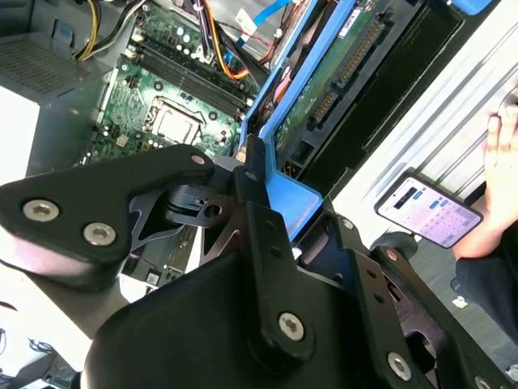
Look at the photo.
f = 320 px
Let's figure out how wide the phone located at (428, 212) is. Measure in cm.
I'd say 7.9 centimetres.
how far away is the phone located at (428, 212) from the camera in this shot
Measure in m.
0.488 metres.
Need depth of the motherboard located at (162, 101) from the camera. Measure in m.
Somewhere near 0.398 metres.
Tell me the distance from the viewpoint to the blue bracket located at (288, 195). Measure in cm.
About 13.3 centimetres.
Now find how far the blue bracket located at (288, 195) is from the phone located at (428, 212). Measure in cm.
roughly 43.5 centimetres
